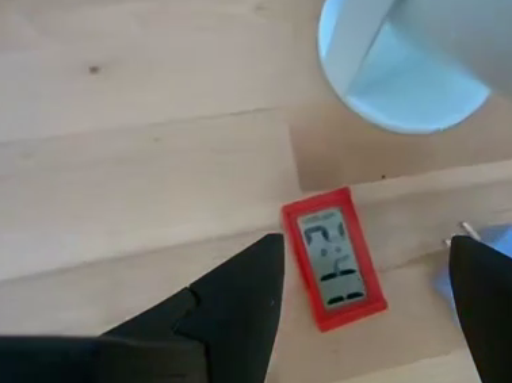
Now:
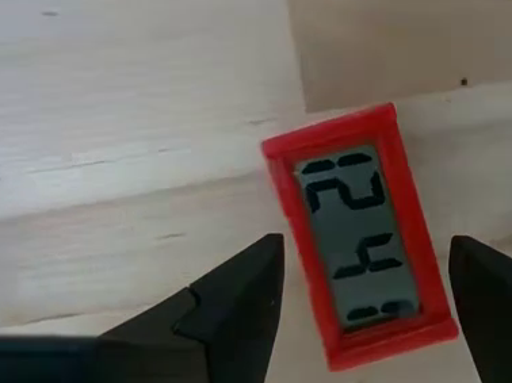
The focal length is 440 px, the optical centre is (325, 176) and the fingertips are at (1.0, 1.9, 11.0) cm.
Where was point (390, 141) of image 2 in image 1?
[348, 206]
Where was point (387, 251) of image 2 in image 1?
[348, 265]
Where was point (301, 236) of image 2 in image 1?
[301, 257]
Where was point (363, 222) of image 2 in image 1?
[335, 249]
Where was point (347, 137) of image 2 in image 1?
[326, 203]
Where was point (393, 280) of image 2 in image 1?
[352, 281]
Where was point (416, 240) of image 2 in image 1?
[363, 258]
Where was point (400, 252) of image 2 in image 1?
[355, 265]
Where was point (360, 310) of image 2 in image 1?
[335, 298]
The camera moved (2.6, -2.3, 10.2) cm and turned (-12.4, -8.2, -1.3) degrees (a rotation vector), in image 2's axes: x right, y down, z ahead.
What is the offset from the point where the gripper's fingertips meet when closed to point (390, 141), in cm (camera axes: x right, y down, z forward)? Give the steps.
Match in image 1: (348, 206)
Lens distortion: small
Corrected for the turn = (348, 206) rotated by (12.4, 8.2, 1.3) degrees = (413, 111)
Shift in y = 111 - 141 = -30 px
Pixels from centre = 111 - 176 = -65 px
Depth = (focal length * move down - pixels from centre * move ahead) / shift = (440 * (-2.3) - (-65) * 10.2) / (-30) = (-1012 - (-663)) / (-30) = -349 / (-30) = 11.6 cm
Right of the camera = (x - centre x) * depth / focal length = (390 - 325) * 11.6 / 440 = 1.7 cm
Down from the camera = (y - centre y) * depth / focal length = (141 - 176) * 11.6 / 440 = -0.9 cm
Offset = (right, down, depth) - fingertips = (1.7, -0.9, 11.6) - (1.0, 1.9, 11.0) = (0.7, -2.8, 0.6) cm
Between the fingers? no
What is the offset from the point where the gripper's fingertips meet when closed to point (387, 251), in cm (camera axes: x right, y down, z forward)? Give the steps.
Match in image 1: (348, 265)
Lens distortion: small
Corrected for the turn = (348, 265) rotated by (12.4, 8.2, 1.3) degrees = (410, 170)
Shift in y = 170 - 251 = -81 px
Pixels from centre = 170 - 176 = -6 px
Depth = (focal length * move down - pixels from centre * move ahead) / shift = (440 * (-2.3) - (-6) * 10.2) / (-81) = (-1012 - (-61.2)) / (-81) = -950.8 / (-81) = 11.7 cm
Right of the camera = (x - centre x) * depth / focal length = (387 - 325) * 11.7 / 440 = 1.6 cm
Down from the camera = (y - centre y) * depth / focal length = (251 - 176) * 11.7 / 440 = 2.0 cm
Offset = (right, down, depth) - fingertips = (1.6, 2.0, 11.7) - (1.0, 1.9, 11.0) = (0.6, 0.1, 0.7) cm
Between the fingers? maybe
